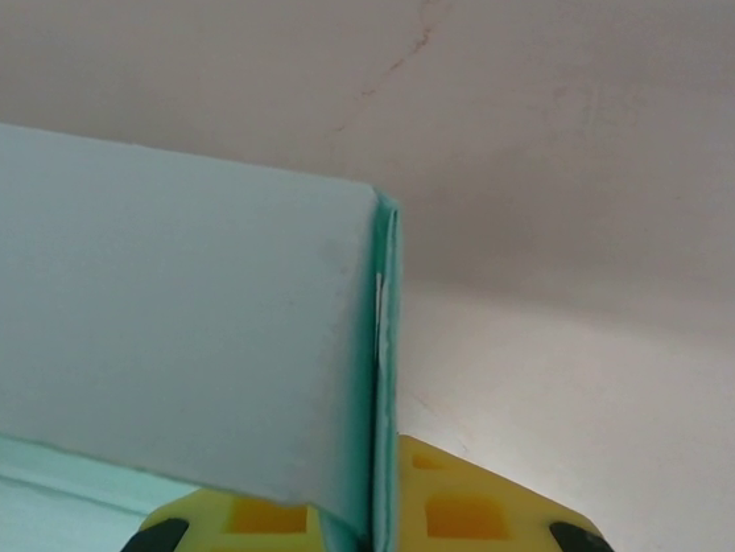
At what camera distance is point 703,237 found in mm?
126

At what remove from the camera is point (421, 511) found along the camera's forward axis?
0.223 ft

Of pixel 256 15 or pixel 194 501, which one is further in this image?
pixel 256 15

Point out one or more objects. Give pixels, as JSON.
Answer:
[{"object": "card", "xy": [152, 318]}]

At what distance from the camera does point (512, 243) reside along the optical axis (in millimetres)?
135

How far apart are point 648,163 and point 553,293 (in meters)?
0.039

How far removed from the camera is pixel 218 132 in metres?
0.147

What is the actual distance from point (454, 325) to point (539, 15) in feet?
0.265

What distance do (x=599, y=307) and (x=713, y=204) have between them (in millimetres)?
36

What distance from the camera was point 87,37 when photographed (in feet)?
0.495

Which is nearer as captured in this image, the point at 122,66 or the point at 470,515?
the point at 470,515

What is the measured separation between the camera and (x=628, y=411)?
13.5 centimetres

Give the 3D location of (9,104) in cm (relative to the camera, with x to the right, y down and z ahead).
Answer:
(-11.2, -5.4, 16.0)

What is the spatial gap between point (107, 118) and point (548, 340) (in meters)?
0.142

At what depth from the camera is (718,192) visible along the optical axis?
4.89 inches

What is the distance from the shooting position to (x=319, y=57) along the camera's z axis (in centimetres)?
13.8

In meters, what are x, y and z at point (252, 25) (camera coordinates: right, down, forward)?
(-0.031, -0.068, 0.141)
